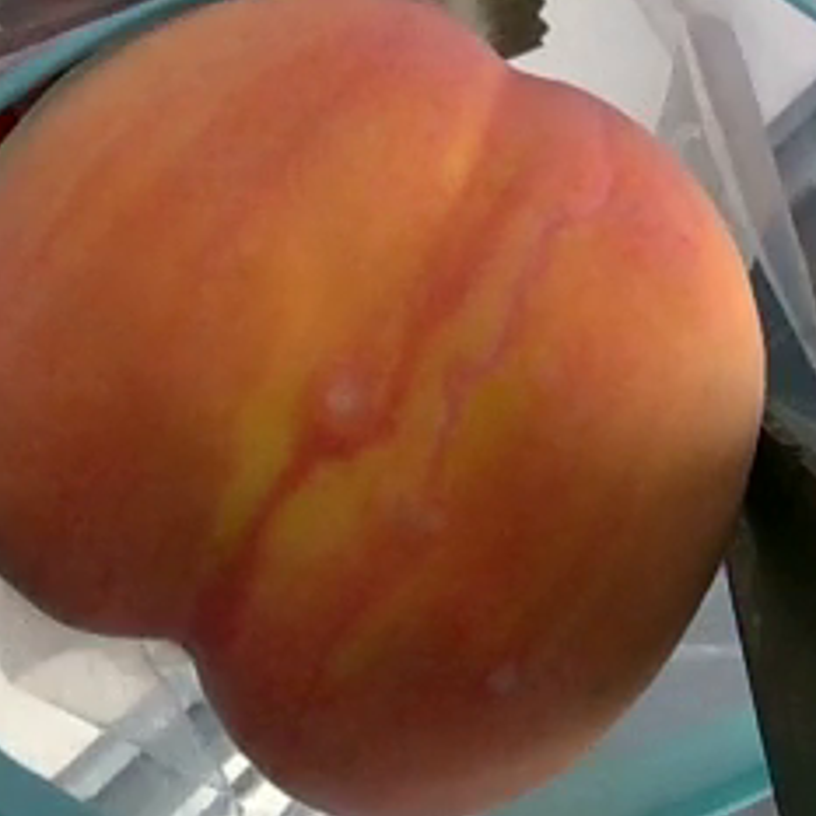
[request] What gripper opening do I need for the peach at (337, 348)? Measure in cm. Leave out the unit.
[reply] 7.2
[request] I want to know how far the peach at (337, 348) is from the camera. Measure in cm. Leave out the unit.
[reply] 10.7
